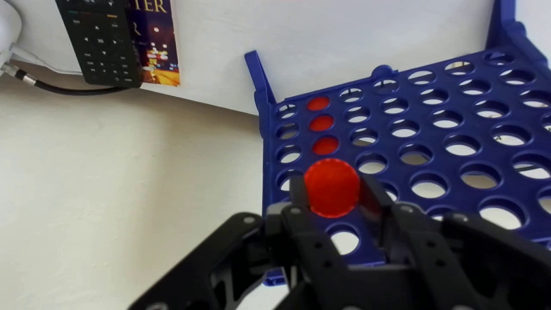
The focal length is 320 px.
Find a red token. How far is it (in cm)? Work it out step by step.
Position in the image: (331, 187)
Edges: (327, 158), (340, 216)
Size in pixels = √((340 − 327)² + (216 − 158)²) = 59 px
Actual size ≈ 3.0 cm
Distance from the camera = focal length × actual size ÷ size in pixels = 320 × 3.0 ÷ 59 = 16.3 cm
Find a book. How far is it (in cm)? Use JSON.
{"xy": [156, 26], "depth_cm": 29.8}
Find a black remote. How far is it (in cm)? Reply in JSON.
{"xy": [97, 43], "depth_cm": 28.1}
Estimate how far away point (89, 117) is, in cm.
37.9
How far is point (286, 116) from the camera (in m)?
0.332
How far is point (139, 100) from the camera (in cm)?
41.5
